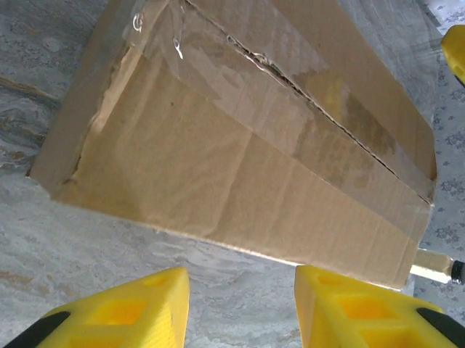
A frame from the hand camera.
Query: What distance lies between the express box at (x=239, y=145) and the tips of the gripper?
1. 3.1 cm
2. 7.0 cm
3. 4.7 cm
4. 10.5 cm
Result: 3.
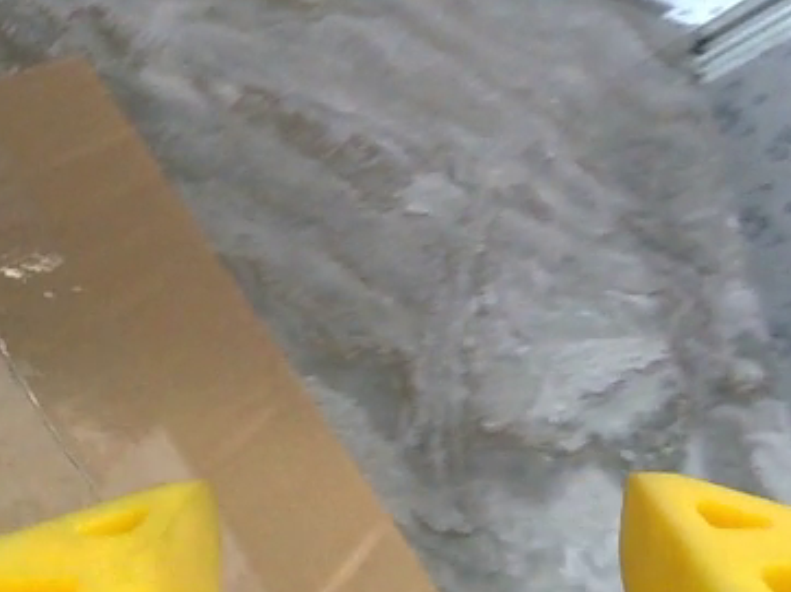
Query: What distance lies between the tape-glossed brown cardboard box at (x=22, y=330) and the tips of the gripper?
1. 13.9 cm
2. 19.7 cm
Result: 1.
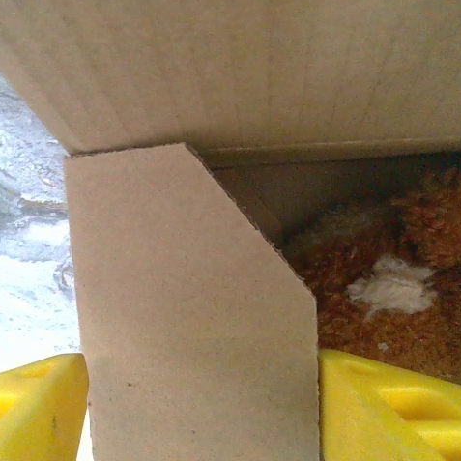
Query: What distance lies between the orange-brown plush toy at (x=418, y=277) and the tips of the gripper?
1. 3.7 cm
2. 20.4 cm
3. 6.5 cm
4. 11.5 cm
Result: 4.
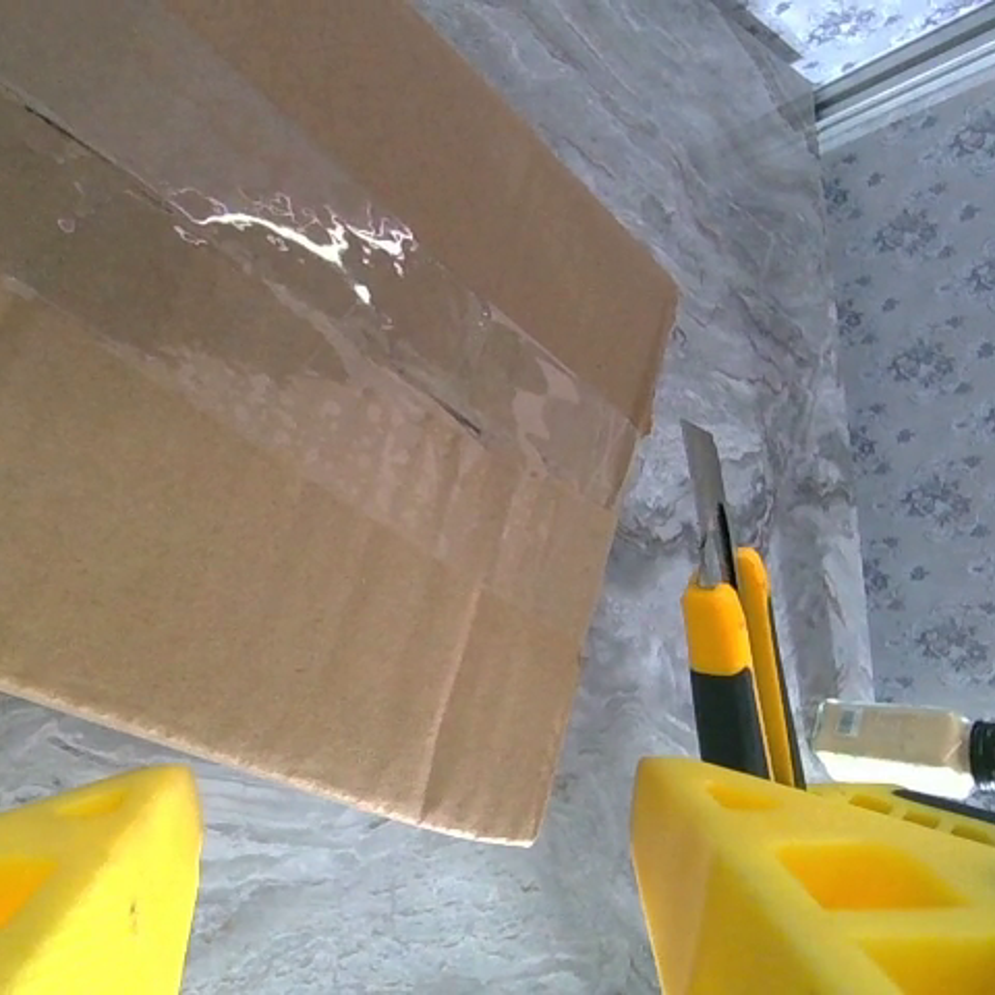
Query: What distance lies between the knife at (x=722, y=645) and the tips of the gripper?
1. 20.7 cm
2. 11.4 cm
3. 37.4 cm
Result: 2.
